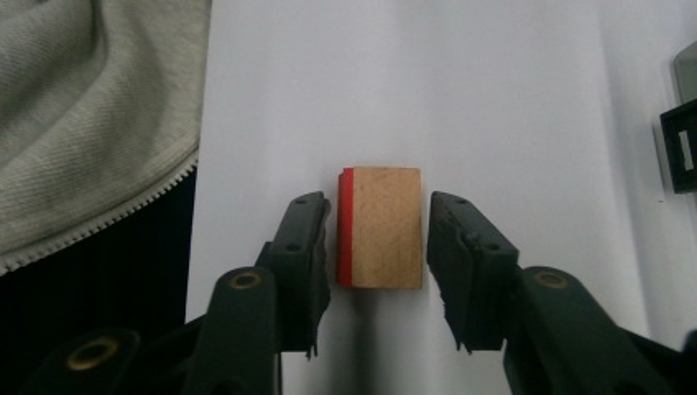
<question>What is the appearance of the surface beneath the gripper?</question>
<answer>A plain, pale white or grey surface</answer>
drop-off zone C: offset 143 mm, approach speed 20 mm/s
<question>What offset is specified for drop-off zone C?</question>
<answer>The offset specified for drop-off zone C is 143 mm.</answer>
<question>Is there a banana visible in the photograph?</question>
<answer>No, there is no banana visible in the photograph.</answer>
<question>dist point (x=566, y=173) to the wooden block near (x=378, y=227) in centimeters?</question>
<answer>It comes to 7 cm.</answer>
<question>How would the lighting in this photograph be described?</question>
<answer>Dim and somewhat uneven</answer>
